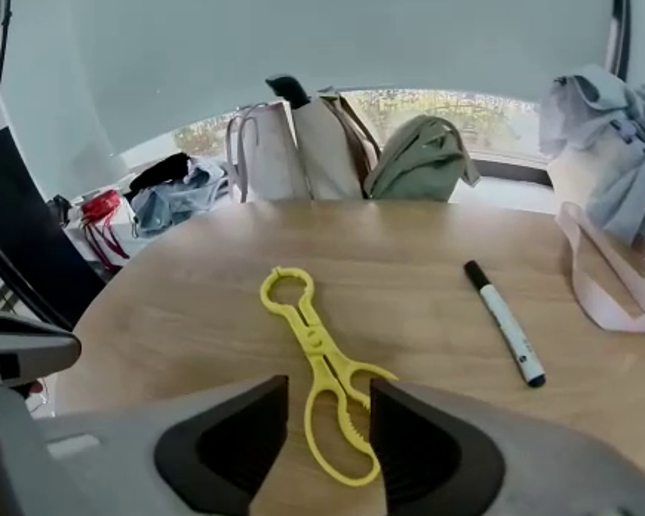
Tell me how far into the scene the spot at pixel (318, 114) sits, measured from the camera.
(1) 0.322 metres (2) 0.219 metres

(1) 0.322 metres

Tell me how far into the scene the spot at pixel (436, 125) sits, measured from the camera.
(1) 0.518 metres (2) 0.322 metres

(2) 0.322 metres

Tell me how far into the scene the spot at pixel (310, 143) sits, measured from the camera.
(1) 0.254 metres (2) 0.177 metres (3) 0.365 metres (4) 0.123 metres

(3) 0.365 metres

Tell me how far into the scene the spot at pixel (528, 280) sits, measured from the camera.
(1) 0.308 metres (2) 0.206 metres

(2) 0.206 metres

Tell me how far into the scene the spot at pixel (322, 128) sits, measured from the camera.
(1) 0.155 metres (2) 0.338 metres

(2) 0.338 metres

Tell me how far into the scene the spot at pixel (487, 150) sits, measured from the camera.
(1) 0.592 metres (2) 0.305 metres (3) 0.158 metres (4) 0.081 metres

(1) 0.592 metres

